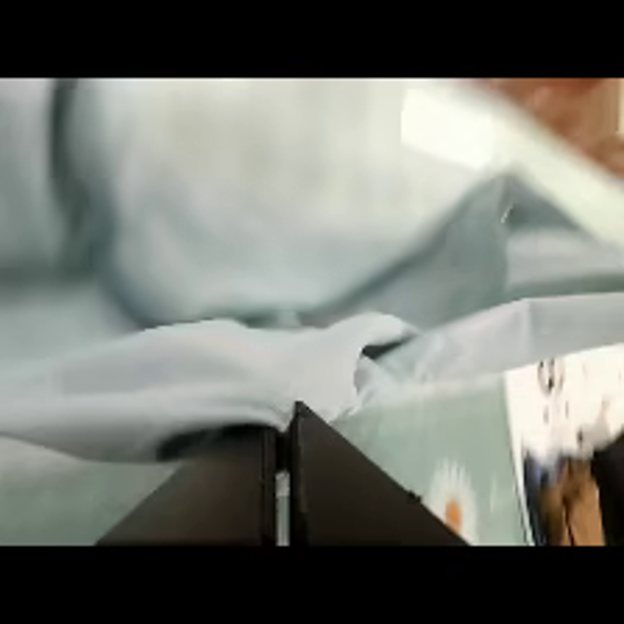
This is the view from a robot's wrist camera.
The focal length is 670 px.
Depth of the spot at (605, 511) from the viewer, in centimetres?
103.8cm
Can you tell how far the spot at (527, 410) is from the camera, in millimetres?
951mm
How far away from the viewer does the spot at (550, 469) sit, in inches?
38.1in
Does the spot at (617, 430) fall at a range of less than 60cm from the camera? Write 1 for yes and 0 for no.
0
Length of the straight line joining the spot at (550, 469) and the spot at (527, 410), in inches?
3.8in
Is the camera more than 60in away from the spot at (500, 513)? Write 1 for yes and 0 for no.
0
